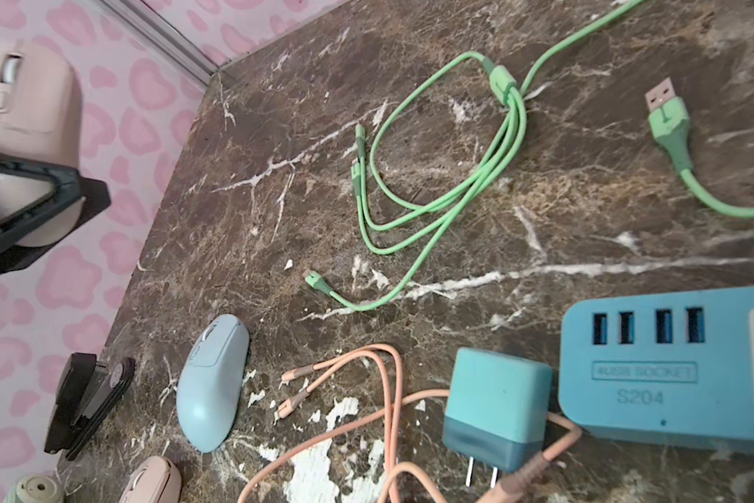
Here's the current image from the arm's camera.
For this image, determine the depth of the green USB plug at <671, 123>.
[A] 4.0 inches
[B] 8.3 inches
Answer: B
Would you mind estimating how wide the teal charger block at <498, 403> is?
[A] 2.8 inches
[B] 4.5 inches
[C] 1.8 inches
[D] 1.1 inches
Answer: C
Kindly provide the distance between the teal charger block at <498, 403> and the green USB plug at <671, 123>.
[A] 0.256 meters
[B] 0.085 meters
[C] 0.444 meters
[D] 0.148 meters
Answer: D
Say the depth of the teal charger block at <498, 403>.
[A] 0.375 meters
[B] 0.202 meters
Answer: B
